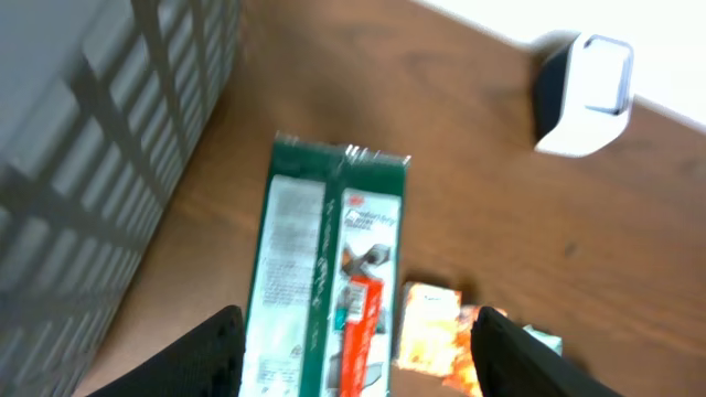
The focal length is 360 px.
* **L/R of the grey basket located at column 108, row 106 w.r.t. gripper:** left
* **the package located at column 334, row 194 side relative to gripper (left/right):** left
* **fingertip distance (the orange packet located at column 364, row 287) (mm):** 245
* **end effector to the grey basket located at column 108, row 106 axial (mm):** 56
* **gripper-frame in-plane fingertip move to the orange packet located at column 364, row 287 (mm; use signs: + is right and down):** (9, 149)
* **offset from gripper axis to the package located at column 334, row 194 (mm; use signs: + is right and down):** (-21, 80)
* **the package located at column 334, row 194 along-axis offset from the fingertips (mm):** 251
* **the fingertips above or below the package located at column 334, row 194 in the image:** below
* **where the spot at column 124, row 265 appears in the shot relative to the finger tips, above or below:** above
